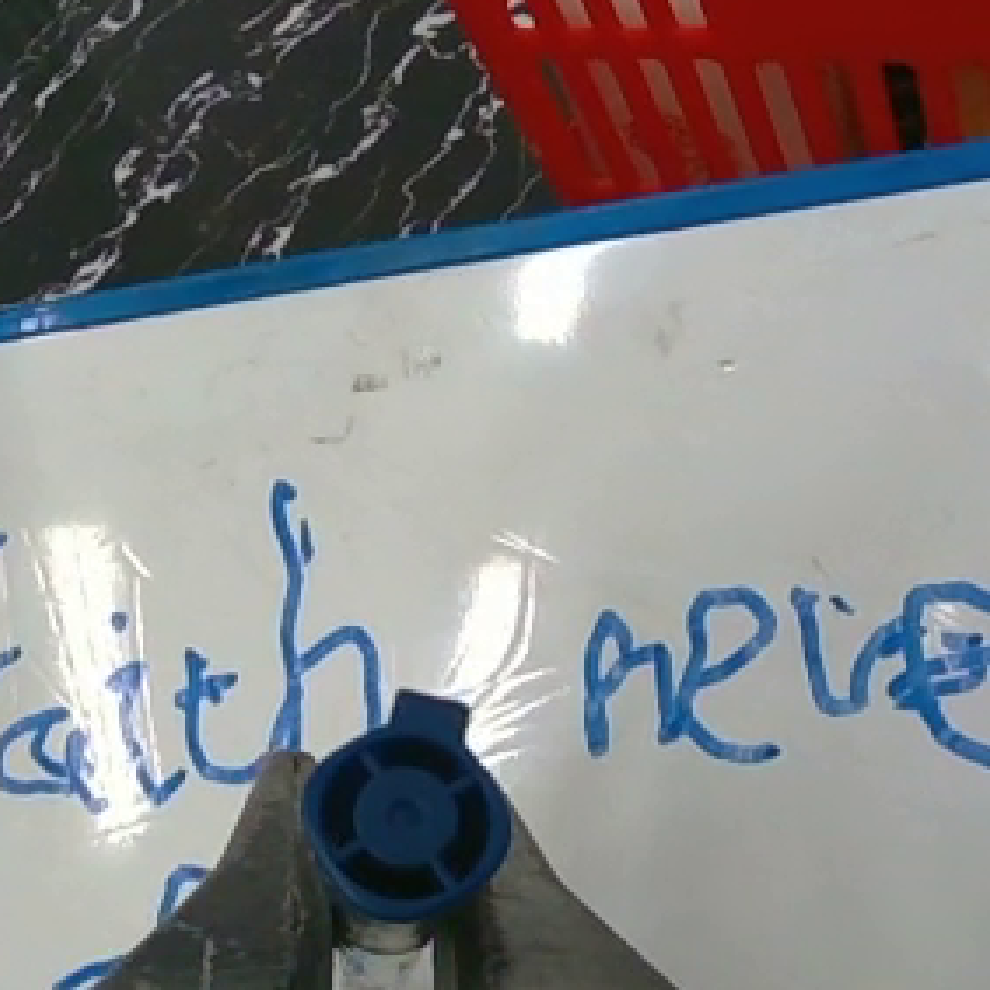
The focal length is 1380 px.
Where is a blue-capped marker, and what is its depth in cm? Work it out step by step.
Pixel: (407, 813)
Edge pixels: (319, 866), (509, 833)
Span in the image = √((509 − 319)² + (866 − 833)²) = 193 px
True span ≈ 1.4 cm
Depth = focal length × true span ÷ span in the image = 1380 × 1.4 ÷ 193 = 10.0 cm
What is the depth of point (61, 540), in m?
0.247
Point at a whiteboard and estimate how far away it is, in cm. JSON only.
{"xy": [956, 575], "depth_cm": 20.3}
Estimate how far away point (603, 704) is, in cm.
22.1
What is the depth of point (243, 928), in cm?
9.9
